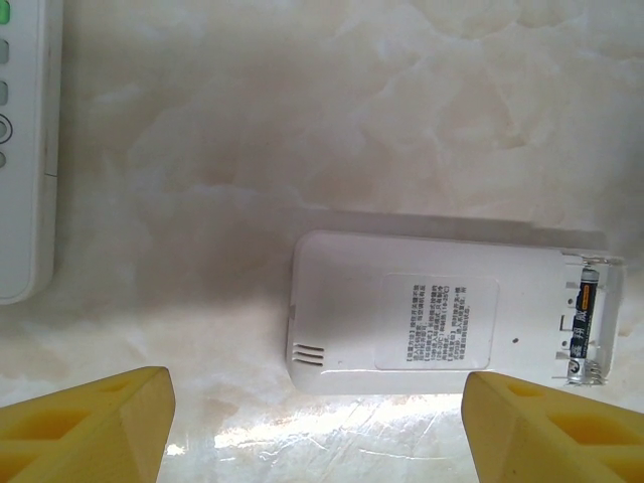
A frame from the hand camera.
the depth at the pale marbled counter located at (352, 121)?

13.7 cm

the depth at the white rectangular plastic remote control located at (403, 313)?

12.7 cm

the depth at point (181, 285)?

13.0 cm

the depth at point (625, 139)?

15.9 cm

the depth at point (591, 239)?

16.0 cm

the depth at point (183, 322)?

13.1 cm

